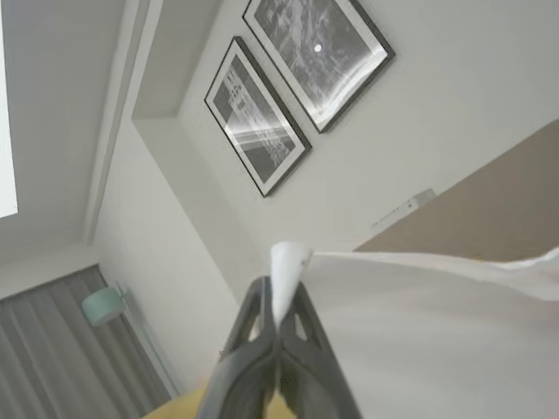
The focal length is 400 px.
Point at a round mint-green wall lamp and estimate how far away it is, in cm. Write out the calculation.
Location: (104, 304)
Opposite edges: (85, 314), (122, 296)
Apparent size = √((122 - 85)² + (314 - 296)²) = 41 px
Real size ≈ 29.0 cm
Distance from the camera = focal length × real size / apparent size = 400 × 29.0 / 41 = 282.9 cm
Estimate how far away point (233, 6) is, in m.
1.677
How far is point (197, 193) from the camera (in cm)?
212.0
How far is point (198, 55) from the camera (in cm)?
195.3
